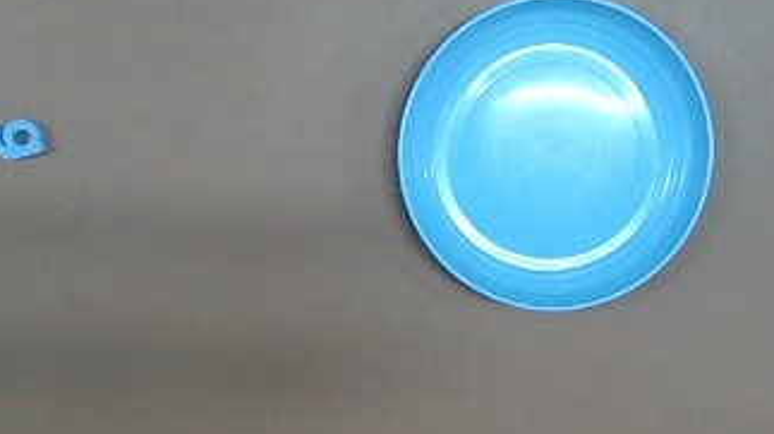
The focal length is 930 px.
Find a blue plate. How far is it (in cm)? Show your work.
Location: (554, 135)
Opposite edges: (398, 152), (712, 152)
Span in pixels = 712 - 398 = 314 px
Actual span ≈ 19.6 cm
Distance = focal length × actual span / span in pixels = 930 × 19.6 / 314 = 58.1 cm
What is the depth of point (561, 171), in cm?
59.9
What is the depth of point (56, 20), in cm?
58.6
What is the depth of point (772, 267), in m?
0.616
